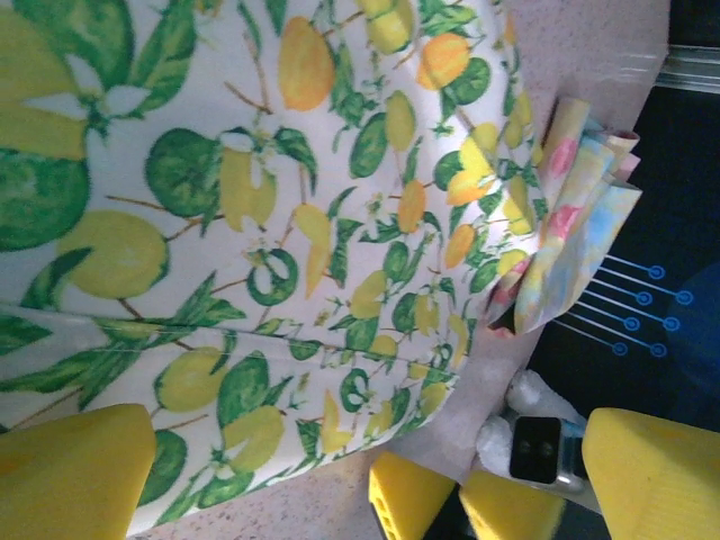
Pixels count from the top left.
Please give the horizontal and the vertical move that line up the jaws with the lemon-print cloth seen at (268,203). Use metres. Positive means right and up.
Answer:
-0.03, 0.03
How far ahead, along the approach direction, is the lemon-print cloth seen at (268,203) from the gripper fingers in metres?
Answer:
0.05
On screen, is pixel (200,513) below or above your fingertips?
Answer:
below
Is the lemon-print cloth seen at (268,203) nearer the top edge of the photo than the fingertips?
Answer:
yes
